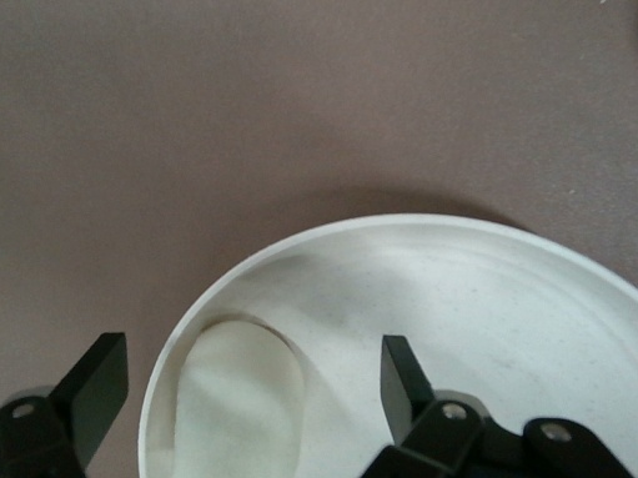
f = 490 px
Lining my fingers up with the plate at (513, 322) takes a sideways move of 88 millimetres to the right.
